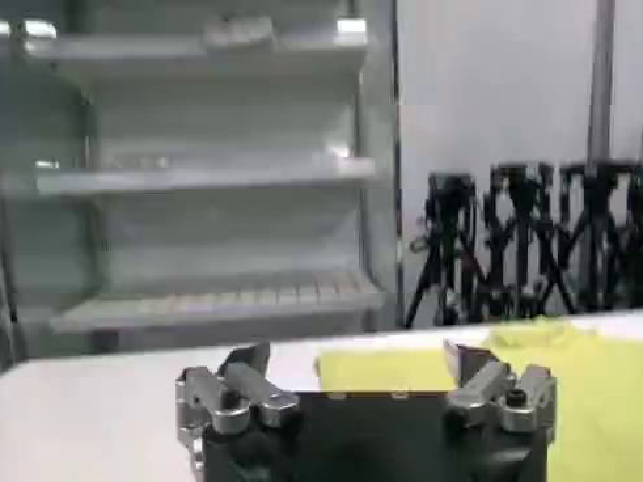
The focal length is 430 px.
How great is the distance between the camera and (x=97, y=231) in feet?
4.794

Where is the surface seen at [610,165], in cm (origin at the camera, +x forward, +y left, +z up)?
(134.8, -92.6, 24.1)

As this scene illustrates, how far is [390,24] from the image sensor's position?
1032 mm

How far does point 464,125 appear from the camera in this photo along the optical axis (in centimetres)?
175.8

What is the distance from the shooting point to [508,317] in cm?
136.0

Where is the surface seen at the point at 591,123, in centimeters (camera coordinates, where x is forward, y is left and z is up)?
(180.9, -115.5, 50.2)

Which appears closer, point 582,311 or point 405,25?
point 582,311

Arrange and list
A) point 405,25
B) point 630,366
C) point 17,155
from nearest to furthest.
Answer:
point 630,366 → point 17,155 → point 405,25

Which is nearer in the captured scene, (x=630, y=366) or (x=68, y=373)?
(x=630, y=366)

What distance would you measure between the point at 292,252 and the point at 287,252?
0.018 metres

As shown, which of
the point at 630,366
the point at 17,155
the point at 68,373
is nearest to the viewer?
the point at 630,366

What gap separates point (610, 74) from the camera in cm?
178.5

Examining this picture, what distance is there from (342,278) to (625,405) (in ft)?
3.145

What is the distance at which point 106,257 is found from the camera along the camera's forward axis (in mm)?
1479

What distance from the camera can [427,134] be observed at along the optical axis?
68.63 inches

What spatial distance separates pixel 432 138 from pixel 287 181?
33.17 inches

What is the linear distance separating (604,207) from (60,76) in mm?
1759

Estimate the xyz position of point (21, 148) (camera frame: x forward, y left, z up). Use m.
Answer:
(1.102, 0.752, 0.232)

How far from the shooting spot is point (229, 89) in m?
1.500

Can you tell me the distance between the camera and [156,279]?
4.874 ft

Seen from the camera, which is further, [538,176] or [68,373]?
[538,176]

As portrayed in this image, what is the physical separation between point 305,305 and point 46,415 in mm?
706

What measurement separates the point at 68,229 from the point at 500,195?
4.571 ft
